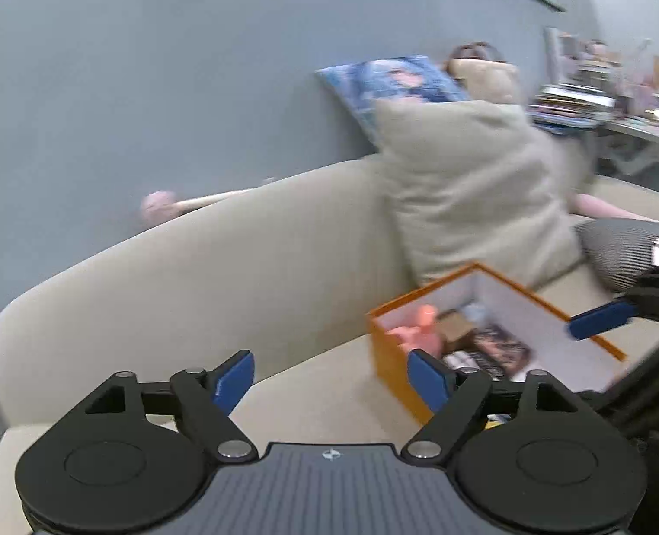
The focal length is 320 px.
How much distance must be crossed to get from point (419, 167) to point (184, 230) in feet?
1.346

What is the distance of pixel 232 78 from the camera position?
0.581 meters

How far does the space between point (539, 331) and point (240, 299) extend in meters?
0.474

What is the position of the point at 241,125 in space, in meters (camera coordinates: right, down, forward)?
(-0.187, -0.300, 0.624)

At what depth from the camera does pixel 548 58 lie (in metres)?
0.887

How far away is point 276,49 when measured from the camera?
1.938ft

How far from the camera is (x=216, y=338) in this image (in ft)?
1.721

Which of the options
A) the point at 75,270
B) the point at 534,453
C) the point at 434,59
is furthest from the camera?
the point at 434,59

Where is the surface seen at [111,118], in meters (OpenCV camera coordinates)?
(-0.449, -0.308, 0.506)

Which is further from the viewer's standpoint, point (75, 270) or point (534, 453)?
point (75, 270)

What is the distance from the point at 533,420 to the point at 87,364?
635 mm

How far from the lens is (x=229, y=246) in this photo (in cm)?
52.7

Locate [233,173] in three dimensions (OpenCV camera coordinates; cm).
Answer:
(-20.5, -20.1, 65.5)

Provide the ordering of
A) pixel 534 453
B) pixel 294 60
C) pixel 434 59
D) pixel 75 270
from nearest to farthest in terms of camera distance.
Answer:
1. pixel 534 453
2. pixel 75 270
3. pixel 294 60
4. pixel 434 59

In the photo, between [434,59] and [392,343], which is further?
[434,59]

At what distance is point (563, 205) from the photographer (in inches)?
23.49

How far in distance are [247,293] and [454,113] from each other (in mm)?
486

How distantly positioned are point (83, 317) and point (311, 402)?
0.421 meters

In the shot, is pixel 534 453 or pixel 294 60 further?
pixel 294 60

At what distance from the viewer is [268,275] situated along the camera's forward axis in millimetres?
547

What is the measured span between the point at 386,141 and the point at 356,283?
26.1 cm

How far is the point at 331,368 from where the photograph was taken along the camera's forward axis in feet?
1.689

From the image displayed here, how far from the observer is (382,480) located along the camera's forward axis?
0.050m
